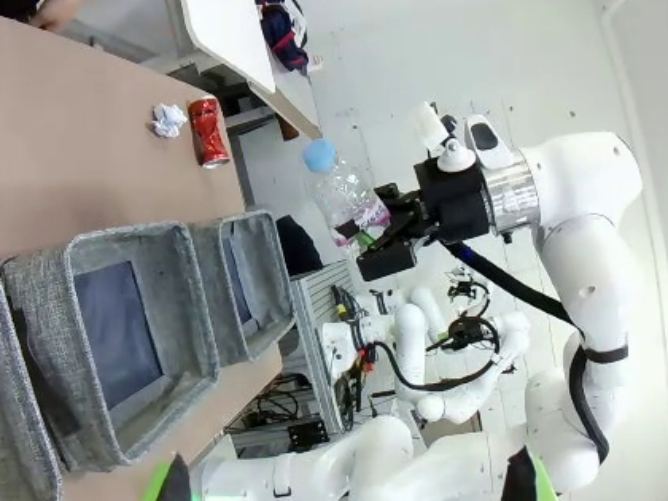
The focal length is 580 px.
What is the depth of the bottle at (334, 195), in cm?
61.3
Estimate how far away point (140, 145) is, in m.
0.803
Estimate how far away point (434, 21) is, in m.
3.293
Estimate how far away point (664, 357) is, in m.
3.255
